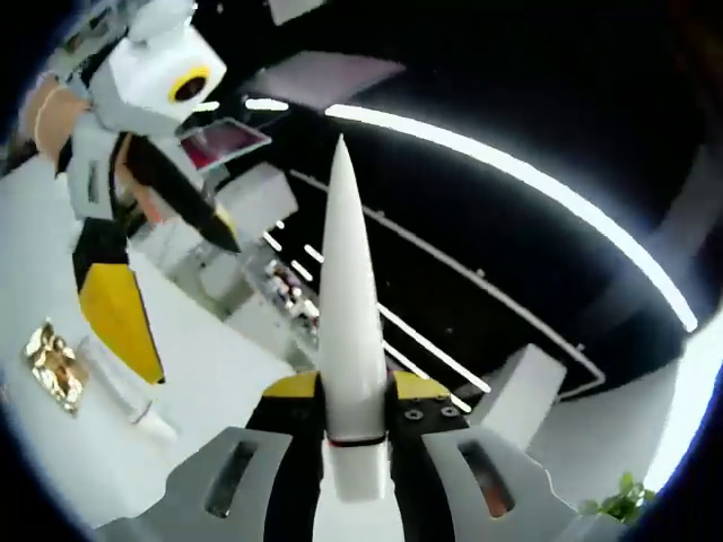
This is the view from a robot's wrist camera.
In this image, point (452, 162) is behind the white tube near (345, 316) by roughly 1.93 metres.
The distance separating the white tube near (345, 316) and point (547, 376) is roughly 3.18 metres.
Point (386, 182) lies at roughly 2.91 metres from the camera.
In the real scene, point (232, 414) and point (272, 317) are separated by 2.57 metres, point to point.
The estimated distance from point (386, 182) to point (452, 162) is 1.04 metres.
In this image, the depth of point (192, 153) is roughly 0.52 metres.
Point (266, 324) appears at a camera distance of 2.60 metres.
